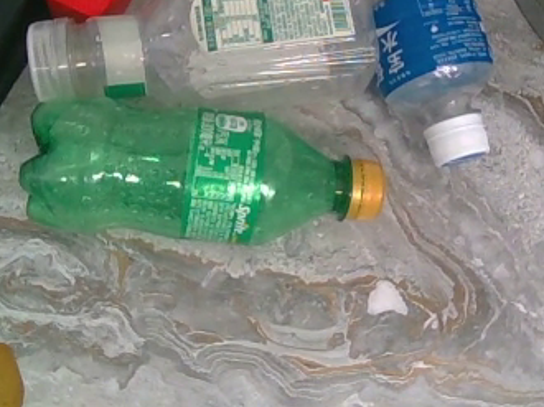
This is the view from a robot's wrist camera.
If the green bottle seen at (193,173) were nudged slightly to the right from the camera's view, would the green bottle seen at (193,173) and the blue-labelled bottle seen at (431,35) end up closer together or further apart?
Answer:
closer together
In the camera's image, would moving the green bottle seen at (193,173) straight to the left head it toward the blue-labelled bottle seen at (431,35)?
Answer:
no
